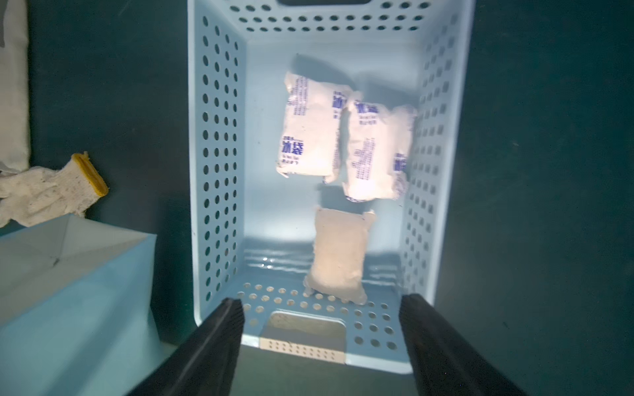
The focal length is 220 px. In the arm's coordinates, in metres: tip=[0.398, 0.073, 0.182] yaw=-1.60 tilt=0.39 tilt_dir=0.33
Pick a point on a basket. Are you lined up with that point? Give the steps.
Basket: pixel (220, 144)
Going straight down, the gripper lands at: (337, 225)
Offset right in the picture ≈ -0.121 m
Offset up in the picture ≈ 0.077 m
Picture right, in the arm's axes = (cos(yaw), sin(yaw)) = (cos(-1.60), sin(-1.60)) = (-0.029, -1.000)
Picture up, in the arm's axes = (-sin(yaw), cos(yaw)) = (1.000, -0.029)
Move = offset right × picture right + offset up × picture up = -0.121 × (-0.029, -1.000) + 0.077 × (1.000, -0.029) = (0.081, 0.119) m
Goal = tip + move = (0.398, 0.073) + (0.081, 0.119) = (0.479, 0.192) m
Distance to move = √(0.081² + 0.119²) = 0.144 m
Lined up (within 0.02 m)? 0.144 ≥ 0.02, so no
